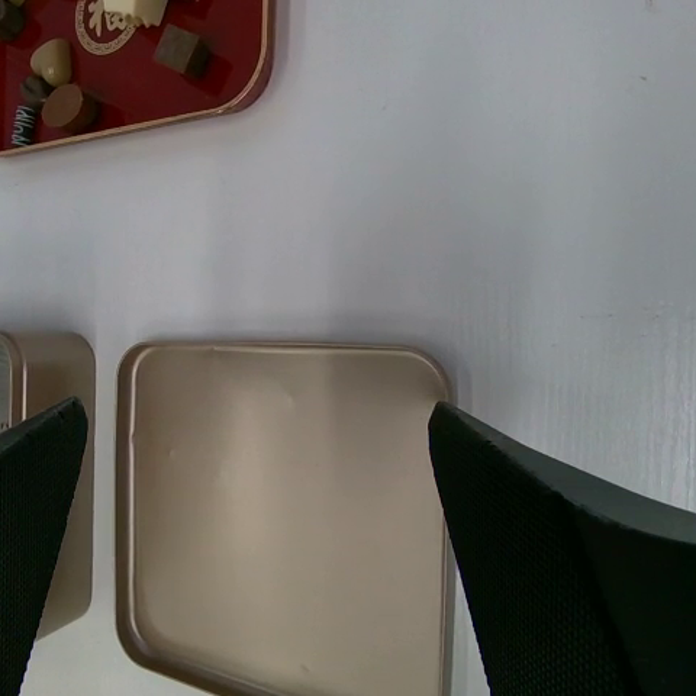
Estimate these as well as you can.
Input: If a robot misplaced the chocolate @ (60, 90) onto the lid @ (280, 492)'s location, which direction in the image fixes it, left or right?
Output: Left.
Input: Where would you grab the chocolate @ (60, 90), its right or left side, to pull it in toward the middle of the image?
Output: Right.
